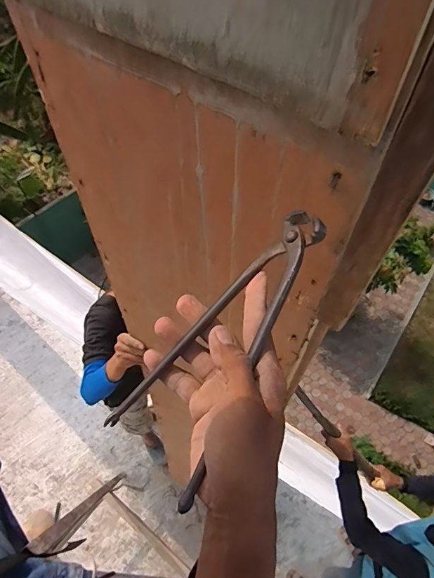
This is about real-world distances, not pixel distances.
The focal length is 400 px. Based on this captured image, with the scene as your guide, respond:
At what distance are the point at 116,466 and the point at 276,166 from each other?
7.698 ft

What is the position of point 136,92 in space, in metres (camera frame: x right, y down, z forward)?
(-0.077, -0.186, 0.406)

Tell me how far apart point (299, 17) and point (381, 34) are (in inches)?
2.07

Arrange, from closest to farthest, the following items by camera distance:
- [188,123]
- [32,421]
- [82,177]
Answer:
[188,123] → [82,177] → [32,421]

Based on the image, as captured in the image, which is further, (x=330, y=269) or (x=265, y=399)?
(x=330, y=269)

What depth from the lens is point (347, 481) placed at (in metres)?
1.308

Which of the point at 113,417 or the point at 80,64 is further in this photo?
the point at 80,64

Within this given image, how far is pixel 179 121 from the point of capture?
396mm

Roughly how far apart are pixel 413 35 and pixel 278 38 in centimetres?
8.4

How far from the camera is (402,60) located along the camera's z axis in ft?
0.786

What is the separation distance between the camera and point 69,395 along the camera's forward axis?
2.500m

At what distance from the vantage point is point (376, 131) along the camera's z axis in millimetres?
276

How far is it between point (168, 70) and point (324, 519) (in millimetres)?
2400

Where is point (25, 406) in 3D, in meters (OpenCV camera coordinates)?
(-1.200, 0.747, 2.452)

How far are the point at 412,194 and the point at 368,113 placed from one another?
84 mm

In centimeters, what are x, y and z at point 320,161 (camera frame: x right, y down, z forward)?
(8.3, -10.0, 33.3)

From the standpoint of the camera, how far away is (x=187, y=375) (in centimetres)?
33.8

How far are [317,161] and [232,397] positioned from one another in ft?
0.664

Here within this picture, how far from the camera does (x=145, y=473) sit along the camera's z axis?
2.268 m

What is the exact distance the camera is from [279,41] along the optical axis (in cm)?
27.7

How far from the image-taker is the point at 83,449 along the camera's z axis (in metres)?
2.331

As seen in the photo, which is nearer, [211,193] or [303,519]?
[211,193]

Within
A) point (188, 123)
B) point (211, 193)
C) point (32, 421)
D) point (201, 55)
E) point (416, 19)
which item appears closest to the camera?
point (416, 19)
